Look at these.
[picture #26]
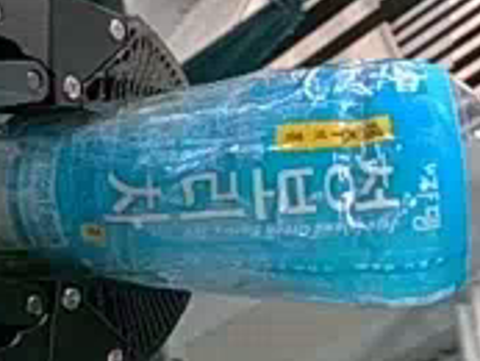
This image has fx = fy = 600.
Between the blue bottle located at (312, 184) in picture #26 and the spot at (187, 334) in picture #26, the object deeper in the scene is the spot at (187, 334) in picture #26.
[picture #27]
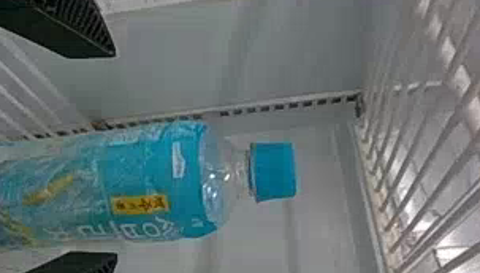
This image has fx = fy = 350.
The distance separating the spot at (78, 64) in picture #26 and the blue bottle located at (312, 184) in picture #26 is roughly 63 mm.
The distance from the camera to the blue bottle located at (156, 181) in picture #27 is 163 mm.
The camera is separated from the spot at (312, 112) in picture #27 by 351 mm.
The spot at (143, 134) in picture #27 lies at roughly 175 mm from the camera.
